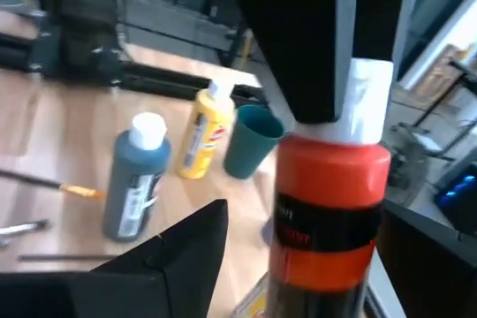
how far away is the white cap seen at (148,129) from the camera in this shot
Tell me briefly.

0.251 m or so.

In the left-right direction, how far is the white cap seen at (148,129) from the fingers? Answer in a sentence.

That's 0.124 m left.

